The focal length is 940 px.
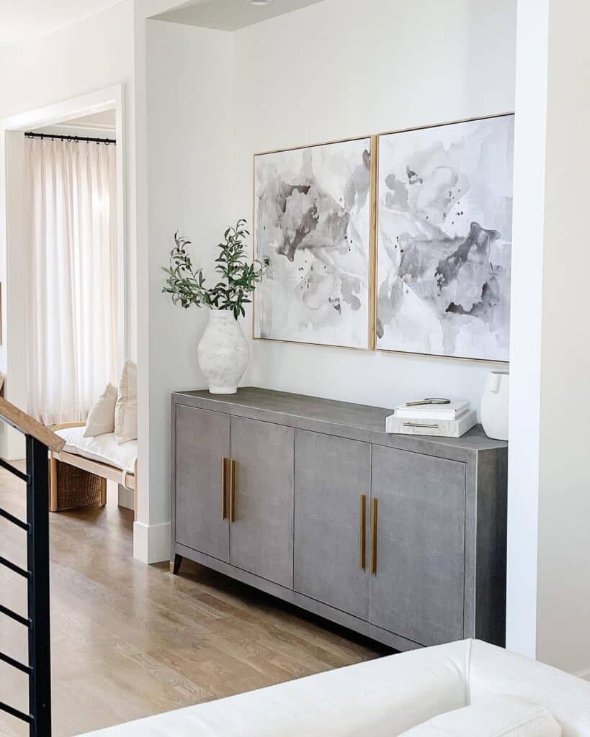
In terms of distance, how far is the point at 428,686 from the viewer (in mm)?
1509

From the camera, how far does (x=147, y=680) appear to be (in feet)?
10.3

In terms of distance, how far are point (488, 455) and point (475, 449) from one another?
5 centimetres

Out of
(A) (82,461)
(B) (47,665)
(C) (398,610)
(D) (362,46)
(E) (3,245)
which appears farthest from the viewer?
(E) (3,245)

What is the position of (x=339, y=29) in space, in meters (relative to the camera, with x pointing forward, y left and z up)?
(4.00, -0.19, 1.45)

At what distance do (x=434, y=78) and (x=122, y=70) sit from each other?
2223 millimetres

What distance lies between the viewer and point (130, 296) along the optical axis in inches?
208

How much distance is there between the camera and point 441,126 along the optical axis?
11.6ft

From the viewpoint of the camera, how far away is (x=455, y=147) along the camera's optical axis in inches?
137

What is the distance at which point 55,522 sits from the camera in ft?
17.4

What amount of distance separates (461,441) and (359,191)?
1.34 m

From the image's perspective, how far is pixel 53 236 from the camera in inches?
287

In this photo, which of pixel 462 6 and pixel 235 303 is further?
pixel 235 303

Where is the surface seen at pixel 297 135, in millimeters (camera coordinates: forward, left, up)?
(4258, -10, 1058)

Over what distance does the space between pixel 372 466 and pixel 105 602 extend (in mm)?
1410

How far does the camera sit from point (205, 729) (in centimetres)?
134

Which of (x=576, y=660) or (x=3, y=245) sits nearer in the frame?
(x=576, y=660)

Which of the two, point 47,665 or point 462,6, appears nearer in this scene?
point 47,665

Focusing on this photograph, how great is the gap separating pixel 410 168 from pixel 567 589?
1.70 meters

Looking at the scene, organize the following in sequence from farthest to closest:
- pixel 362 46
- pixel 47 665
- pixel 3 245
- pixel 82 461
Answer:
pixel 3 245
pixel 82 461
pixel 362 46
pixel 47 665

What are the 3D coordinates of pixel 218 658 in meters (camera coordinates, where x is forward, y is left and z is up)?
(3.35, 0.27, -1.04)

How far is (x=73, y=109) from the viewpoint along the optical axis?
5.59 metres

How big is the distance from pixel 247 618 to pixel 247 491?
1.69 feet
